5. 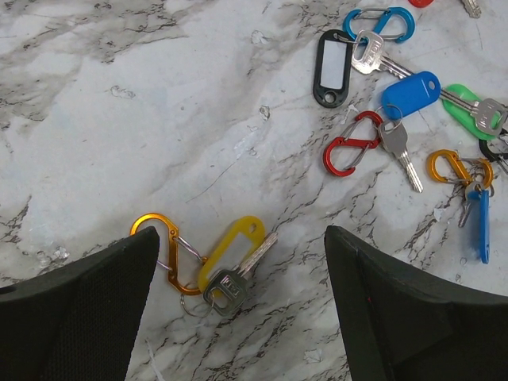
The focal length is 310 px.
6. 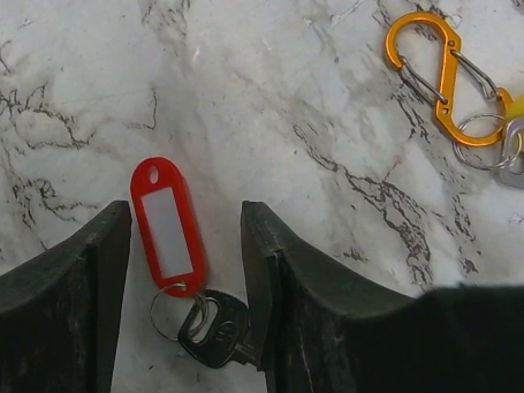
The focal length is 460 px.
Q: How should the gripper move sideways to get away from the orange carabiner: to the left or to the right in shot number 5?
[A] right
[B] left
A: A
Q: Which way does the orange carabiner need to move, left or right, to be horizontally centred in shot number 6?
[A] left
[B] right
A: A
